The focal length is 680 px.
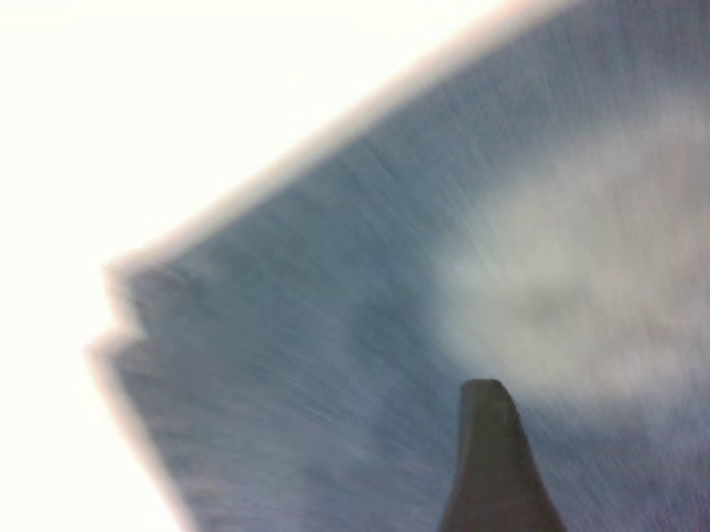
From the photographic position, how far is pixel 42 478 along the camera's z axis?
0.268 m

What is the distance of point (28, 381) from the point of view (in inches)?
10.93

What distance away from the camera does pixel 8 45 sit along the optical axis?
12.17 inches

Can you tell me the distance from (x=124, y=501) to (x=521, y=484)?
0.692 ft

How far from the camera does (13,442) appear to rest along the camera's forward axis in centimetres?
27.3

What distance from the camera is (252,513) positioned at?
253mm

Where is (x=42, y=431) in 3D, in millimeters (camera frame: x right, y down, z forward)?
(-126, 63, 271)

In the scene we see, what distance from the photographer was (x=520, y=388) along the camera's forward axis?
0.818 ft

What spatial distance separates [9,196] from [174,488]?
0.145 metres

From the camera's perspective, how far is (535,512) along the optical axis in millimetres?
84

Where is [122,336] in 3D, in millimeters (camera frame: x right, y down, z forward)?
(-97, 26, 276)

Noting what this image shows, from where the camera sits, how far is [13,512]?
26.8 cm

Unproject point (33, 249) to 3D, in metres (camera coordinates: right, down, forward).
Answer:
(-0.139, -0.010, 0.291)

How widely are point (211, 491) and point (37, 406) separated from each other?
0.081 m

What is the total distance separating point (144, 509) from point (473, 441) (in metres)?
0.196

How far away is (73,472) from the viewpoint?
266 millimetres
